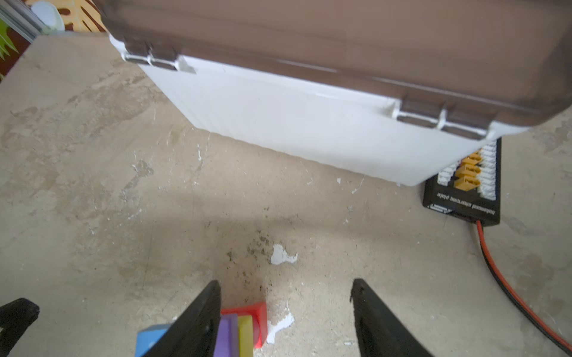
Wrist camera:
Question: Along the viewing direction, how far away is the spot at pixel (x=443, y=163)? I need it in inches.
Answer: It's about 6.9 in away.

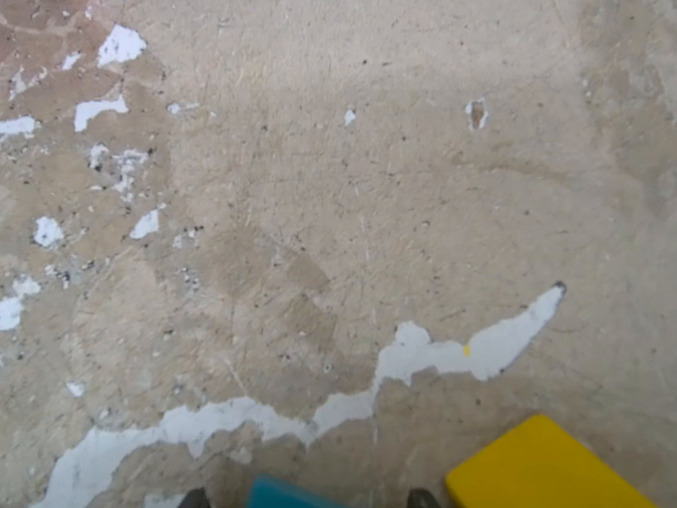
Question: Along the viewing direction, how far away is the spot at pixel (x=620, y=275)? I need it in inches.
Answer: It's about 4.8 in away.

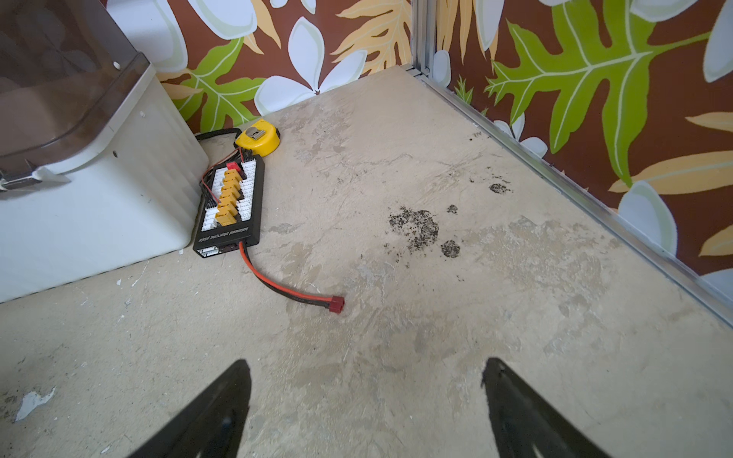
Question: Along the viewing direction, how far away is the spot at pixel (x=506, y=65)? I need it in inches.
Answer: It's about 14.5 in away.

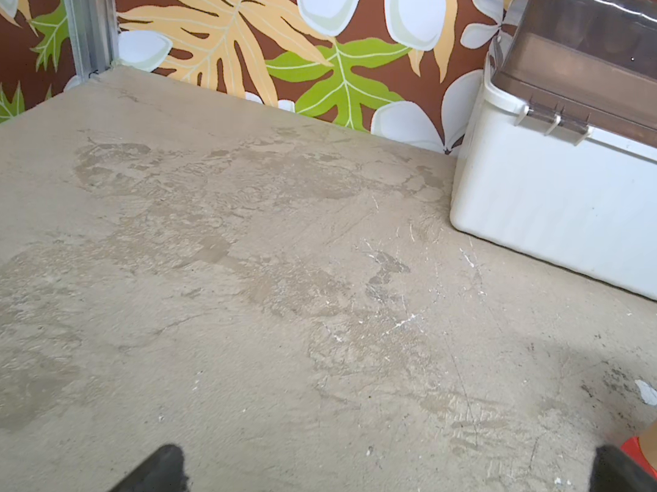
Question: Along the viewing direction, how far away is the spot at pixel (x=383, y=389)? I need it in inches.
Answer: It's about 10.1 in away.

